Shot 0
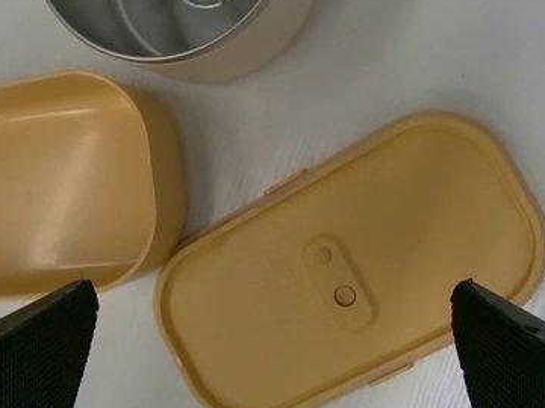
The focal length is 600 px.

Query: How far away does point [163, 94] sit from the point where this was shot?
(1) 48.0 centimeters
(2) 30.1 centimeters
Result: (2) 30.1 centimeters
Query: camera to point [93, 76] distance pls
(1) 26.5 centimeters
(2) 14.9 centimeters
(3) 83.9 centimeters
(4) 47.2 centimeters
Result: (1) 26.5 centimeters
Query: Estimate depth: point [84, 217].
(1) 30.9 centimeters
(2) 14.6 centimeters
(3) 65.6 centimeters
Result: (1) 30.9 centimeters
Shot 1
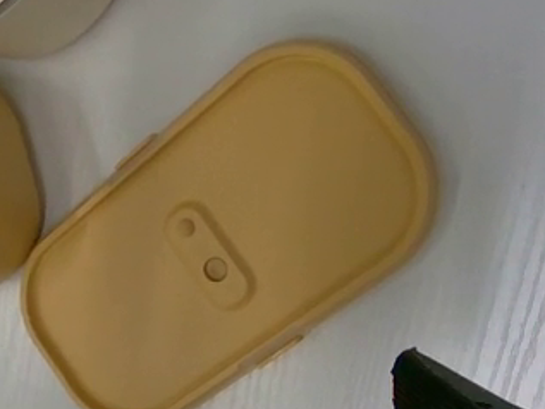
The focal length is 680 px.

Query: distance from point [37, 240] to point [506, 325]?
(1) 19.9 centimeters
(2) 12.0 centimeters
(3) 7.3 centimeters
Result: (1) 19.9 centimeters
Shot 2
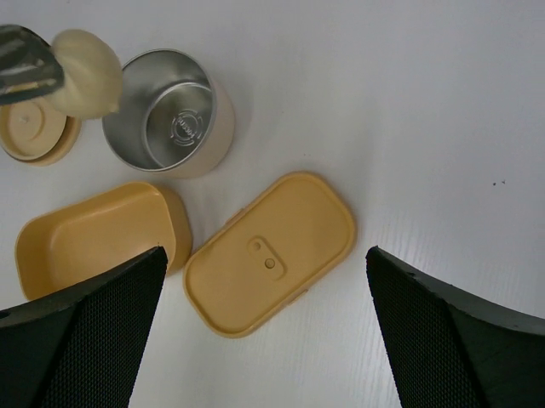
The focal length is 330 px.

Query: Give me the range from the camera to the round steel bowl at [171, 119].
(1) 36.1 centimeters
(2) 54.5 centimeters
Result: (1) 36.1 centimeters
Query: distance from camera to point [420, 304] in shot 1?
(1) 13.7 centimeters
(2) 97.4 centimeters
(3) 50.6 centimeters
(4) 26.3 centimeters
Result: (4) 26.3 centimeters
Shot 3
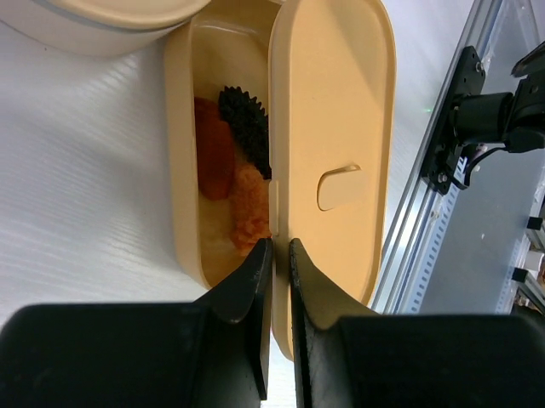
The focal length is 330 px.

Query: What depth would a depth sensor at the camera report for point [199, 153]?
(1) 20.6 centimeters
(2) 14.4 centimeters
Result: (1) 20.6 centimeters
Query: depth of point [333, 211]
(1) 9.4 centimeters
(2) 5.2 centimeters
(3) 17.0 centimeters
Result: (3) 17.0 centimeters
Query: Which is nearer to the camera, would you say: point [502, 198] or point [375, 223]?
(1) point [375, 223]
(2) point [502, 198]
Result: (1) point [375, 223]
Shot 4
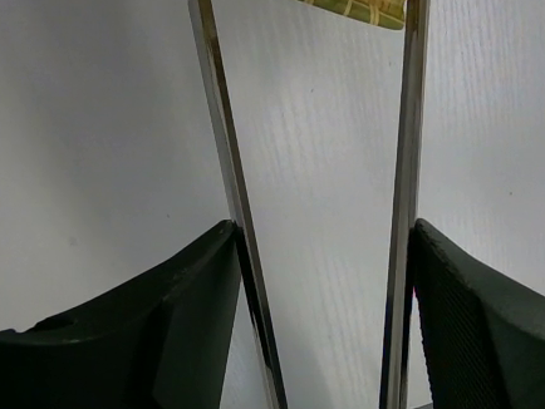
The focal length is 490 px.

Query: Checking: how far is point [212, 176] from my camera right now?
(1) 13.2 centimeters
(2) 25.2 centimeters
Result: (2) 25.2 centimeters
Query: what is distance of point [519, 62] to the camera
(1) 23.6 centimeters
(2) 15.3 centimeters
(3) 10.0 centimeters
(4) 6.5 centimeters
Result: (1) 23.6 centimeters
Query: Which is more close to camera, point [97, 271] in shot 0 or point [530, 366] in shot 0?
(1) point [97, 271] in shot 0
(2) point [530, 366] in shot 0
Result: (2) point [530, 366] in shot 0
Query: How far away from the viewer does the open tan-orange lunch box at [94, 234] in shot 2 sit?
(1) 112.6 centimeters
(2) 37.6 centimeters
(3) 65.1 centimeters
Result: (2) 37.6 centimeters
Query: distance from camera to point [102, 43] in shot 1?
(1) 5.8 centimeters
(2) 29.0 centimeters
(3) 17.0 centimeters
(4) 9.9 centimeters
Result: (2) 29.0 centimeters
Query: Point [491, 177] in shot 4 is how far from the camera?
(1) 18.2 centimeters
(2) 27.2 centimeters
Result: (2) 27.2 centimeters
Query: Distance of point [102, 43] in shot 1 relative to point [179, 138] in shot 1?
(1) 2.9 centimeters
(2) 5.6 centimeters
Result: (2) 5.6 centimeters
